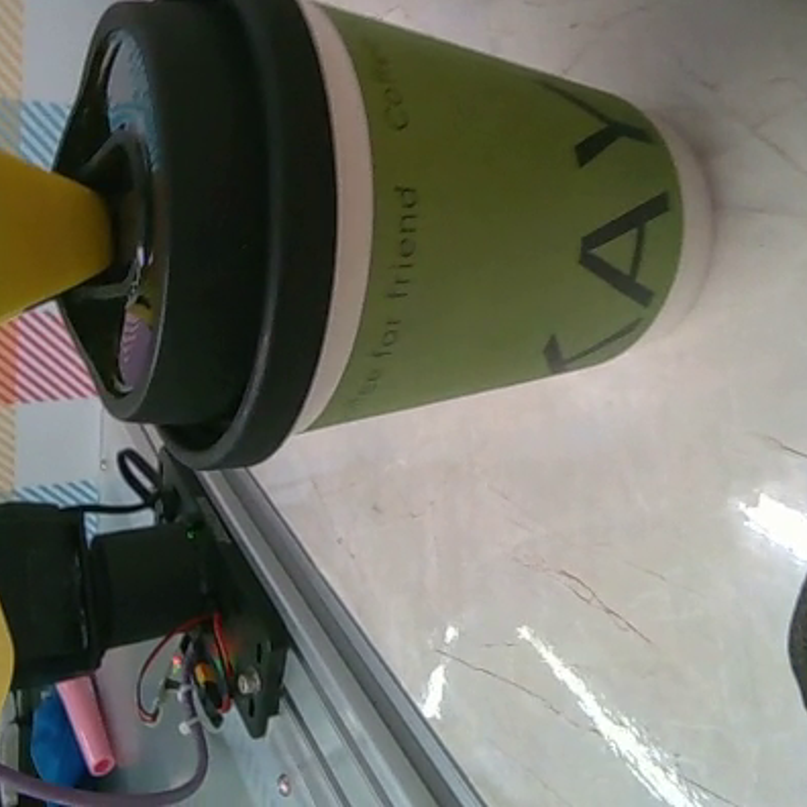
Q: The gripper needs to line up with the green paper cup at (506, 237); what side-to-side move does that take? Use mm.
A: right: 17 mm
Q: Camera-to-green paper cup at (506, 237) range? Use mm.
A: 132 mm
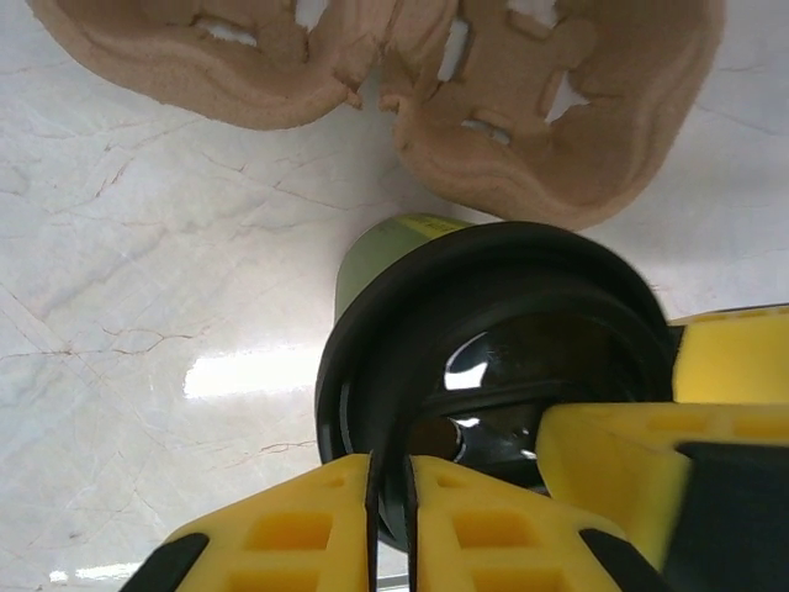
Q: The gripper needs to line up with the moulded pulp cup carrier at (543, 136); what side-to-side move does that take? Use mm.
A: right: 65 mm
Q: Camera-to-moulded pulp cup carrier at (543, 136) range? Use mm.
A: 202 mm
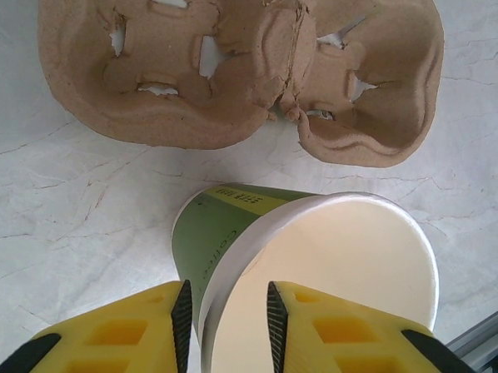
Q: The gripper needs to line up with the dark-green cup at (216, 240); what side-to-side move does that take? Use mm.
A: left: 4 mm
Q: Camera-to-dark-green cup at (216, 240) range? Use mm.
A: 114 mm
